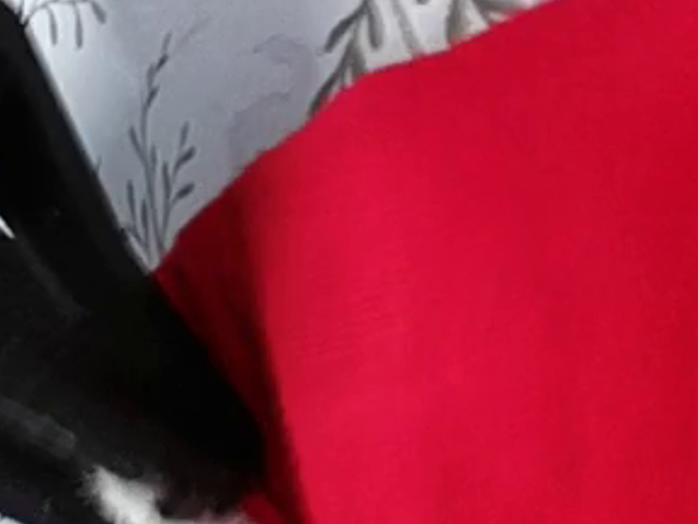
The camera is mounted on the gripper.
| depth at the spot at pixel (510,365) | 7.5 centimetres |
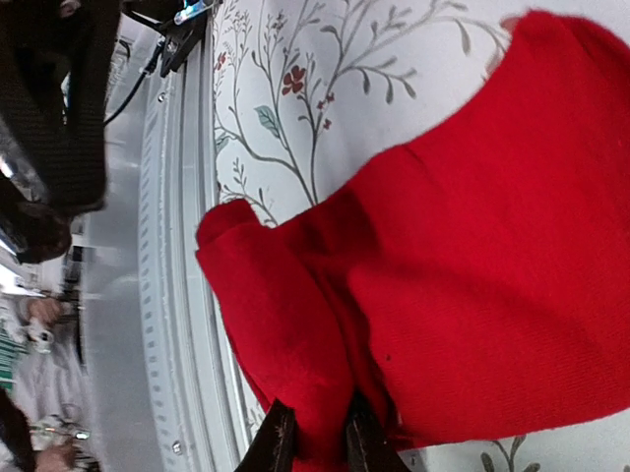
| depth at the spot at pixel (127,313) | 26.4 centimetres |
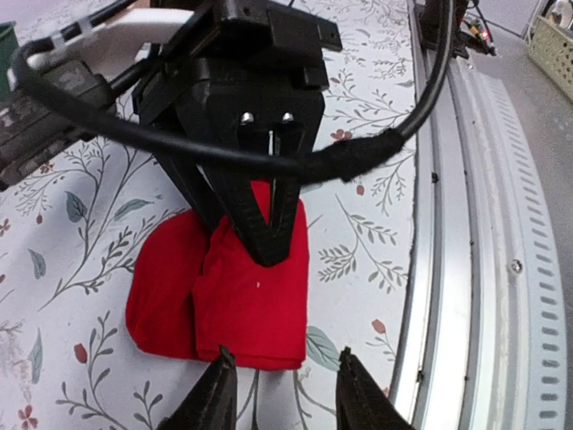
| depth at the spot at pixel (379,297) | 15.7 centimetres |
